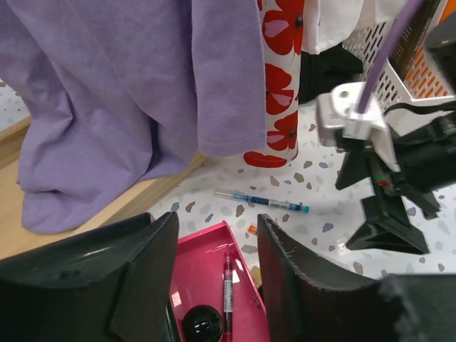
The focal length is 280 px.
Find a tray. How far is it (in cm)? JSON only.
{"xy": [197, 283], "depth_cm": 28.4}
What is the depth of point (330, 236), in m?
0.393
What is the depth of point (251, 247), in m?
0.383
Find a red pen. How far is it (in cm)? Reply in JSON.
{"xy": [229, 266], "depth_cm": 28.7}
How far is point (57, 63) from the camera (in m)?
0.289
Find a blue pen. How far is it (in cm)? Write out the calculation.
Position in the image: (222, 192)
Endpoints: (214, 191), (308, 211)
Size in the image = sqrt((308 - 214)^2 + (211 - 191)^2) = 96 px
True size ≈ 14.3 cm
Distance = focal length * true size / size in the image = 280 * 14.3 / 96 = 41.7 cm
